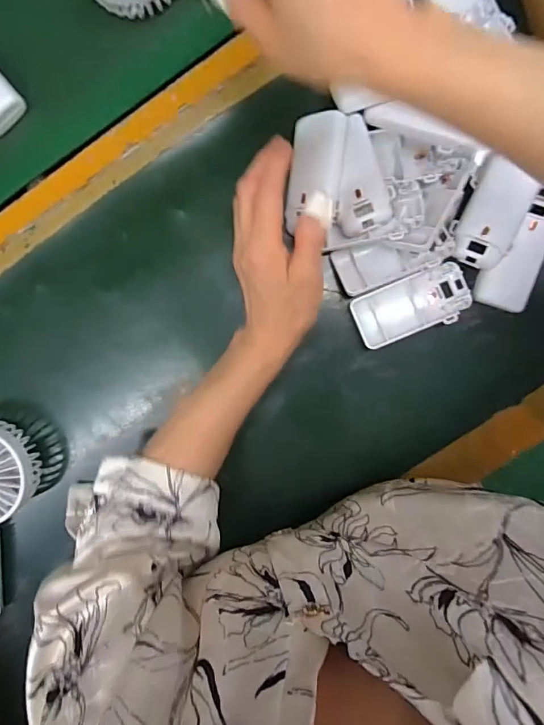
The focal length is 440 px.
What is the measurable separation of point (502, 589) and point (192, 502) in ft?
0.673

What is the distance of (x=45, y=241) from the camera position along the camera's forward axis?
38.2 cm

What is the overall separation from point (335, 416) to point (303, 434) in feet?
0.112

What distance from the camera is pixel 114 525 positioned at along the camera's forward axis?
0.992 feet

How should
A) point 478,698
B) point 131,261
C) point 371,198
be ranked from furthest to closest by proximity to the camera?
point 131,261 → point 371,198 → point 478,698

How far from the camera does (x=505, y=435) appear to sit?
15.59 inches

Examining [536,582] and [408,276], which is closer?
[536,582]

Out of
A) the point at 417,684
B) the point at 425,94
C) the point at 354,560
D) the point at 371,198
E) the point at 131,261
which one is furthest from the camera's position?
the point at 131,261

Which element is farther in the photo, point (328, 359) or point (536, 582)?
point (328, 359)

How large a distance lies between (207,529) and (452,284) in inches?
11.20

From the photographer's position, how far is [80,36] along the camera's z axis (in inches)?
15.42

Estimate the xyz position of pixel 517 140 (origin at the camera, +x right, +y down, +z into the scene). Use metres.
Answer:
(0.128, -0.116, 0.232)

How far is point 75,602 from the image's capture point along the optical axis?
0.277 m

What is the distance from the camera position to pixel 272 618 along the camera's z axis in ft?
0.887

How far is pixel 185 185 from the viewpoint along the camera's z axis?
37.2 cm

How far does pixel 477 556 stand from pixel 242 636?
143 millimetres

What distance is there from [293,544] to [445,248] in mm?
259

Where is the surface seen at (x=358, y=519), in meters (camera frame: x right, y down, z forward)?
(0.063, 0.114, 0.322)

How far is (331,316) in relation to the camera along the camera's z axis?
1.265 feet

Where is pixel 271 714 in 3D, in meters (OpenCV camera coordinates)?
(0.000, 0.171, 0.215)

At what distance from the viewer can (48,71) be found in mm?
391

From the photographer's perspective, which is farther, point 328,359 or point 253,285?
point 328,359
